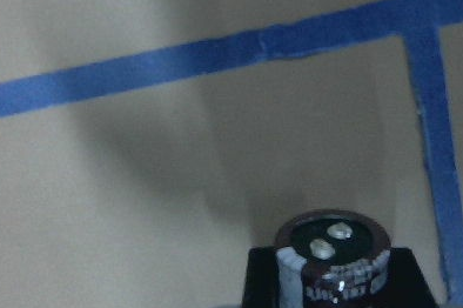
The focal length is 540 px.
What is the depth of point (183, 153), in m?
0.165
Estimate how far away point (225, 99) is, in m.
0.160
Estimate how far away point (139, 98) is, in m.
0.160
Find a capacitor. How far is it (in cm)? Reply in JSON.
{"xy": [331, 252], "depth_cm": 14.0}
